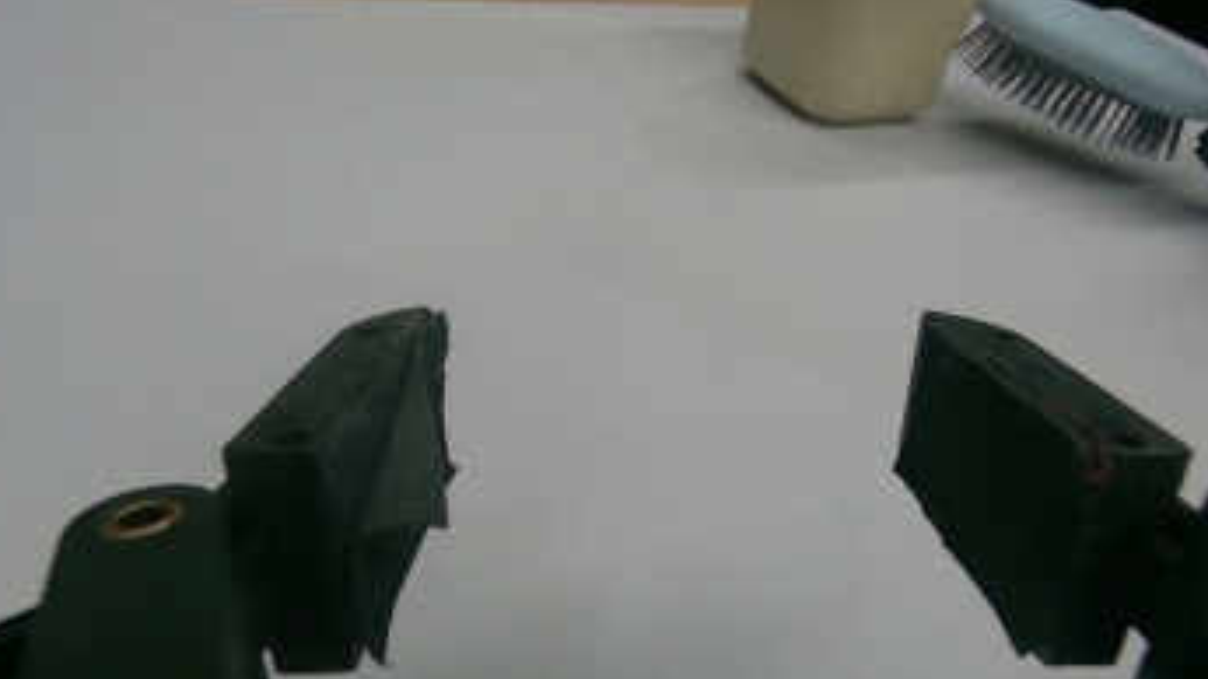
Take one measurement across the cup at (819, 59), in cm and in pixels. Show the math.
Real span ~ 9.4 cm
Opposite edges: (744, 59), (950, 59)
Apparent span = 950 - 744 = 206 px
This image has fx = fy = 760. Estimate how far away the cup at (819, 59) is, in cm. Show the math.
Depth = focal length * real span / apparent span = 760 * 9.4 / 206 = 34.7 cm
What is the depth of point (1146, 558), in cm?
7.5
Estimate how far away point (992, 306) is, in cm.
25.7
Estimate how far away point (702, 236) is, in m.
0.26
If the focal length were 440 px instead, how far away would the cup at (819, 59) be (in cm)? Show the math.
Depth = focal length * real span / apparent span = 440 * 9.4 / 206 = 20.1 cm
